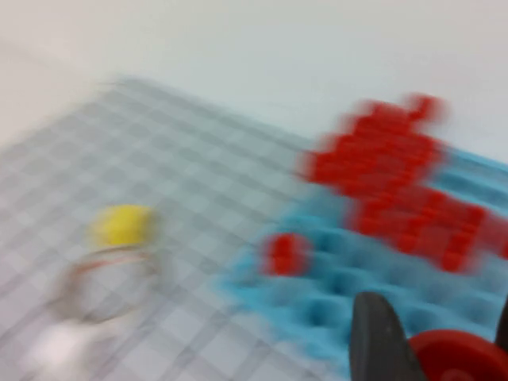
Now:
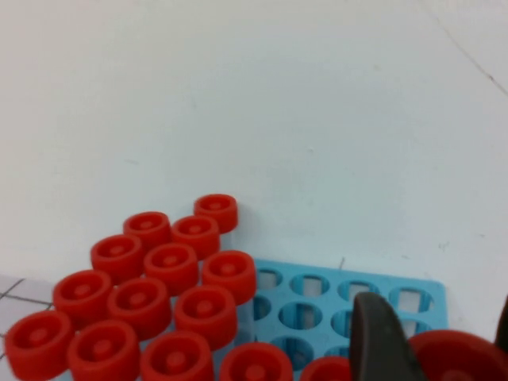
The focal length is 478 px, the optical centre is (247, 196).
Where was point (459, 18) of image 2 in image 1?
out of view
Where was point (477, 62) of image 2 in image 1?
out of view
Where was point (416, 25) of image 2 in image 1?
out of view
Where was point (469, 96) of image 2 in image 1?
out of view
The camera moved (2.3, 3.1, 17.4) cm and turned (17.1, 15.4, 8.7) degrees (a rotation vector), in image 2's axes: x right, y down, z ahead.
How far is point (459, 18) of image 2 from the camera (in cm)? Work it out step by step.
Match in image 1: out of view, so can't triangulate
Depth ≈ 24.4 cm
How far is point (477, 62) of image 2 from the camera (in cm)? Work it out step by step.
Match in image 1: out of view, so can't triangulate
Depth ≈ 24.9 cm
